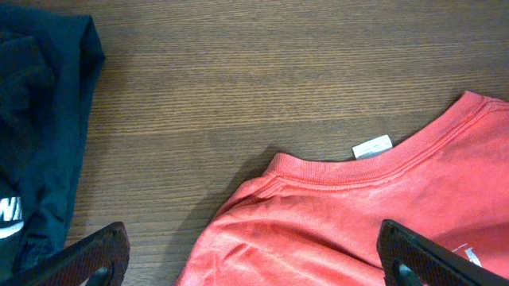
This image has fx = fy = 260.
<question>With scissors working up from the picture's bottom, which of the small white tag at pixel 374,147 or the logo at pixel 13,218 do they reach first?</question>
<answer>the logo</answer>
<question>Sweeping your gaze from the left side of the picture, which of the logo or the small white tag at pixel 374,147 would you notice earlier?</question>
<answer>the logo</answer>
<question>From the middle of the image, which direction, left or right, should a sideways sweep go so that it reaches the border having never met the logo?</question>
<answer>right</answer>
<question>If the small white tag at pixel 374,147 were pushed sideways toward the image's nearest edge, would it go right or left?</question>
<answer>right</answer>
